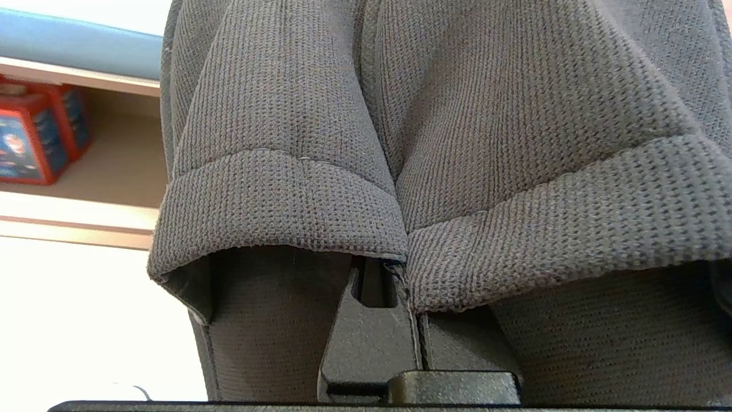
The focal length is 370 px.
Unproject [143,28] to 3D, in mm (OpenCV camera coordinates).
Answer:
(-368, -292, 603)

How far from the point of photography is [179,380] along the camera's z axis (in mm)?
680

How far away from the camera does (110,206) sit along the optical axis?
2.833 ft

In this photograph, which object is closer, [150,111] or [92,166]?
[92,166]

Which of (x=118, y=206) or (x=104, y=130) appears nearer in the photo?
(x=118, y=206)

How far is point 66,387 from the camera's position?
2.084 feet

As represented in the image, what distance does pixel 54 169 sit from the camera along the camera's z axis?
877 mm

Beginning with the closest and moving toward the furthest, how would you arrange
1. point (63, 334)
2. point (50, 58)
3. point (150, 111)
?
point (50, 58)
point (63, 334)
point (150, 111)

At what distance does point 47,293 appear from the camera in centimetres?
75.4

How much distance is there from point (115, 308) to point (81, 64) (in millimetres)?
474

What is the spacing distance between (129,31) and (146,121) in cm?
58.3

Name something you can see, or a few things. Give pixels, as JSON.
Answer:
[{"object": "gray pants", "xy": [401, 143]}]

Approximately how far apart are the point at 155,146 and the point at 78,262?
38.0 cm

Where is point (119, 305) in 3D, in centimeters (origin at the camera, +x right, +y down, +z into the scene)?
(-51.7, 20.8, 76.5)

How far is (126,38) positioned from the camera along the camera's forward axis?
600 mm

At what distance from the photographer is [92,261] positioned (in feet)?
2.71

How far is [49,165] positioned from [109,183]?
124 millimetres

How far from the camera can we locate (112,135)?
1.04 m
